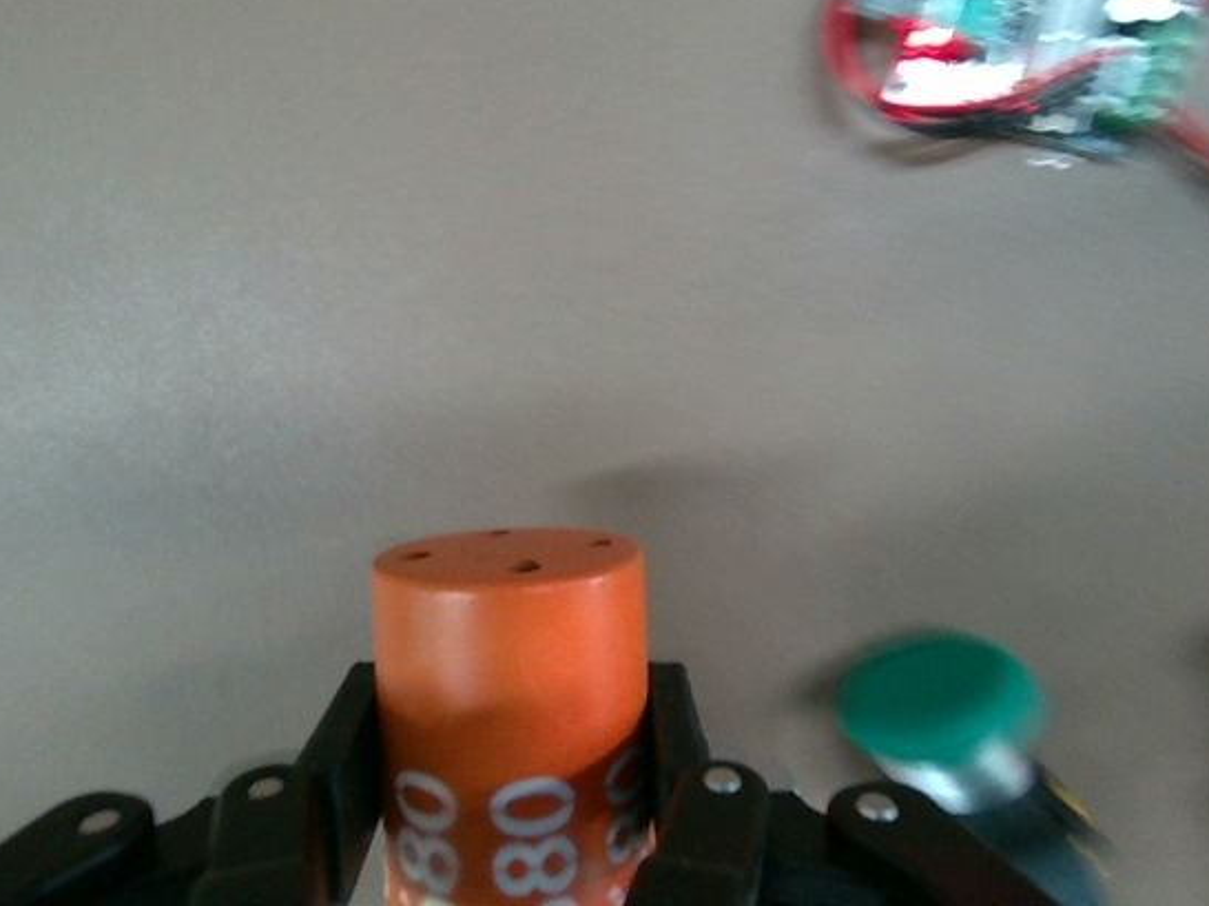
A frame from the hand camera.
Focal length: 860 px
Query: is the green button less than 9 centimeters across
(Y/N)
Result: Y.
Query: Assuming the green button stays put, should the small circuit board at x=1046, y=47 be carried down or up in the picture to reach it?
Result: down
